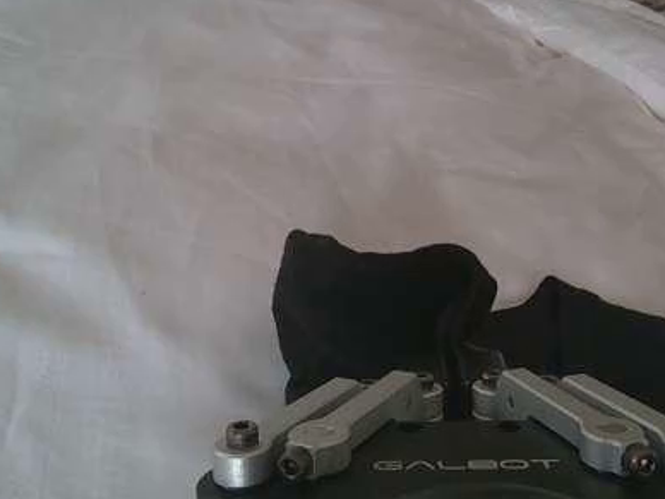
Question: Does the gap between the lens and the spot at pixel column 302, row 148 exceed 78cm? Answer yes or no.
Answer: No.

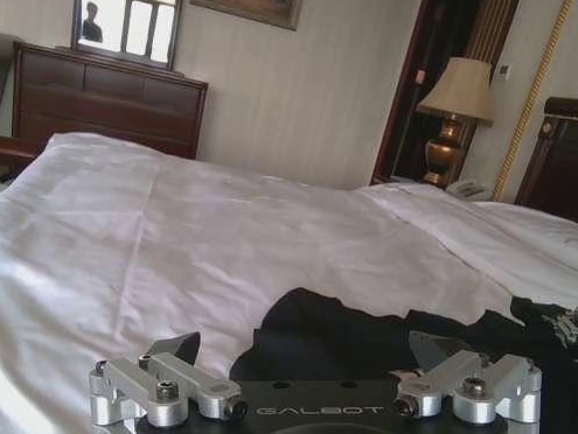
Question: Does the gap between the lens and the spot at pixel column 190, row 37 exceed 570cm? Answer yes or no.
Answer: No.

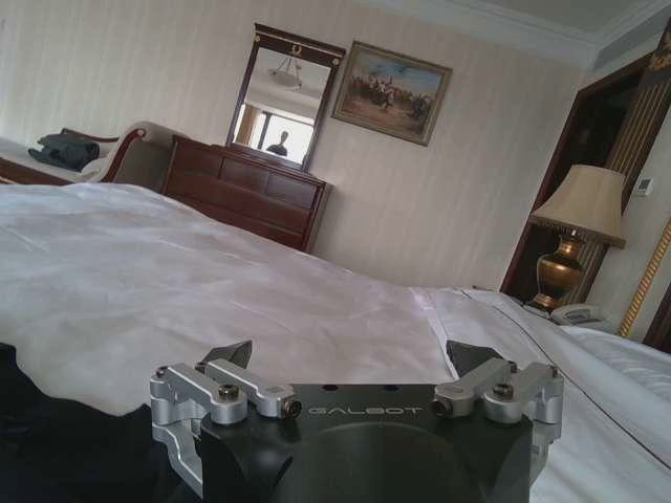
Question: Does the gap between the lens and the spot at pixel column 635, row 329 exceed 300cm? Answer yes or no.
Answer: No.

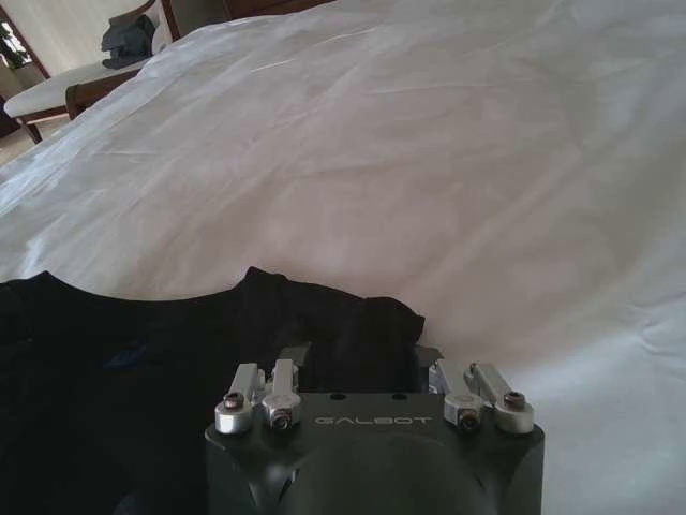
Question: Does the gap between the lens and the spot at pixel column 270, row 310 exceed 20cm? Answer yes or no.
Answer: Yes.

